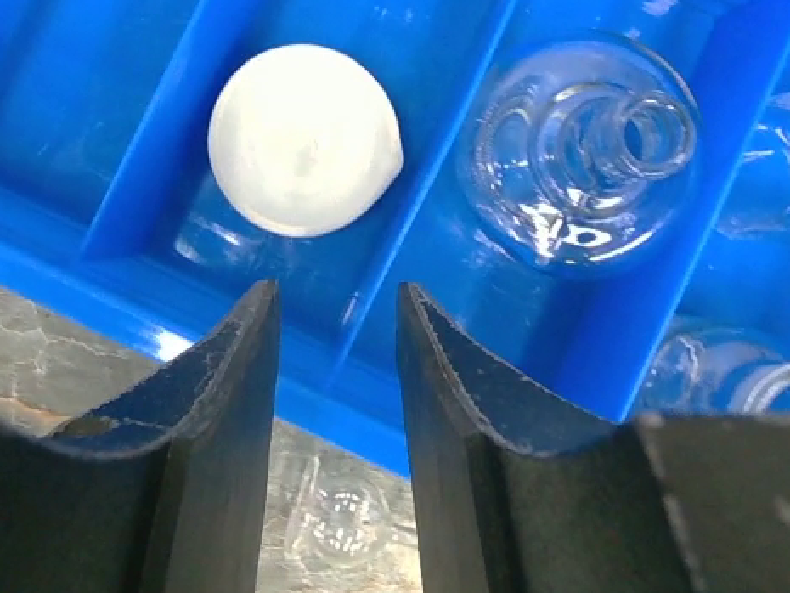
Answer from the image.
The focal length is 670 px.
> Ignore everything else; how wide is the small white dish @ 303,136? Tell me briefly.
To fit around the small white dish @ 303,136, the fingers should spread 6.4 cm.
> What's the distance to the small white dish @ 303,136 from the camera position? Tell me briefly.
The small white dish @ 303,136 sits 22.7 cm from the camera.
